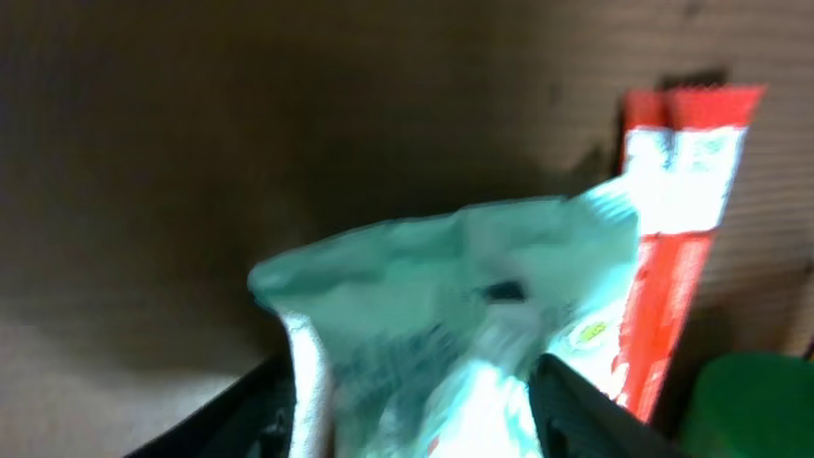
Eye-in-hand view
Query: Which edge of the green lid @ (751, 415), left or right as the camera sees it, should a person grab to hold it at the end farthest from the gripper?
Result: Right
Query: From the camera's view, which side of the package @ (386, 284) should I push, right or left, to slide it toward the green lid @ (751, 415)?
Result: Left
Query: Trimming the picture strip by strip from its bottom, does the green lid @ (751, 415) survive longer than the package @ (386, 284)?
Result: No
